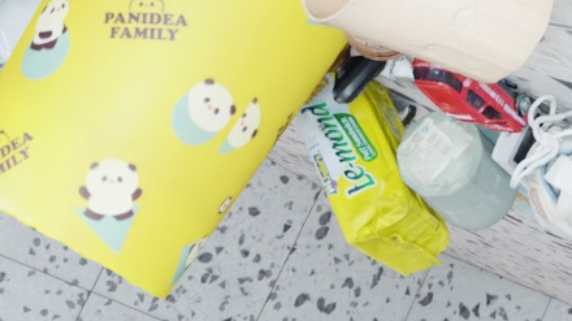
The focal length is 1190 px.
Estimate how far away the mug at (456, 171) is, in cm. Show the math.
Edges: (409, 125), (505, 215)
Real span ≈ 11.8 cm
Span in pixels = √((505 - 409)² + (215 - 125)²) = 132 px
Depth = focal length · real span / span in pixels = 1190 · 11.8 / 132 = 106.4 cm
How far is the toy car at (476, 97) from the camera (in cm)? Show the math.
Edges: (414, 83), (523, 115)
Real span ≈ 9.0 cm
Span in pixels = √((523 - 414)² + (115 - 83)²) = 114 px
Depth = focal length · real span / span in pixels = 1190 · 9.0 / 114 = 93.9 cm
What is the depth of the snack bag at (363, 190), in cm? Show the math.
Edges: (329, 82), (410, 273)
Real span ≈ 19.6 cm
Span in pixels = √((410 - 329)² + (273 - 82)²) = 207 px
Depth = focal length · real span / span in pixels = 1190 · 19.6 / 207 = 112.7 cm
